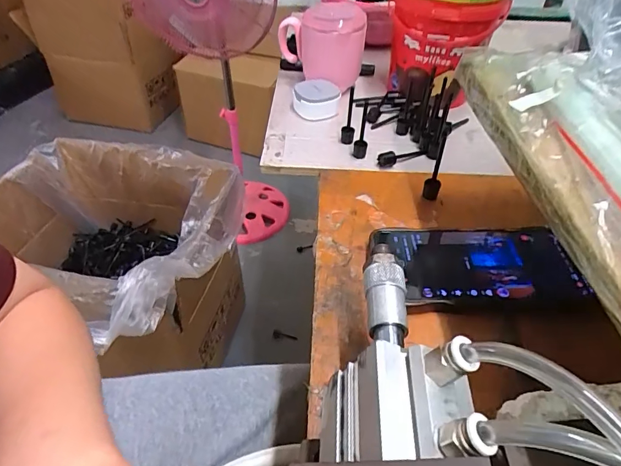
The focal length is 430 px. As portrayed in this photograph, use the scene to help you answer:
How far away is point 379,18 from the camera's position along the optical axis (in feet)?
2.003

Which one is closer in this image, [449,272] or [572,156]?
[572,156]

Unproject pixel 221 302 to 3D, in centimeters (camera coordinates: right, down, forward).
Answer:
(-20.0, 15.7, 96.1)

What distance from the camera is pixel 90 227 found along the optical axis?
1.073 m

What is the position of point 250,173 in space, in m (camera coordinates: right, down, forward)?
(-0.238, -0.235, 1.699)

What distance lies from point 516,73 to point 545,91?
0.125ft

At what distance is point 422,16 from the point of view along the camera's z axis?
0.460 meters

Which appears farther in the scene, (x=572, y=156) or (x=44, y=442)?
(x=572, y=156)

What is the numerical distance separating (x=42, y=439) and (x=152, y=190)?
0.891 metres

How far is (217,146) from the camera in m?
1.755

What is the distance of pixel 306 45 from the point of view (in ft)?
1.755

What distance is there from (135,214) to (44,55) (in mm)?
1171

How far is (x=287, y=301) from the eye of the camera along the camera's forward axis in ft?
3.914

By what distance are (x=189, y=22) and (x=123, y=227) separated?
1.679ft

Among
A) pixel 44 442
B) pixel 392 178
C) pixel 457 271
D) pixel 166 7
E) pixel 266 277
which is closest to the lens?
pixel 44 442

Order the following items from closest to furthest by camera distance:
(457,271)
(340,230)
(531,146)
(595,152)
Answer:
(595,152) → (531,146) → (457,271) → (340,230)

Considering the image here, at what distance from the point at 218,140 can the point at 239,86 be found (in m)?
0.233

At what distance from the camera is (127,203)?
3.423 feet

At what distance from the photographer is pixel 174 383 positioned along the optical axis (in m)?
0.467

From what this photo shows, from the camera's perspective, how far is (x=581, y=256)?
0.181 m

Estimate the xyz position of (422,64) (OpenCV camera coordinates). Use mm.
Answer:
(132, -198, 502)

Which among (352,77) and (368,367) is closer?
(368,367)

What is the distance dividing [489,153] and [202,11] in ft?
2.454
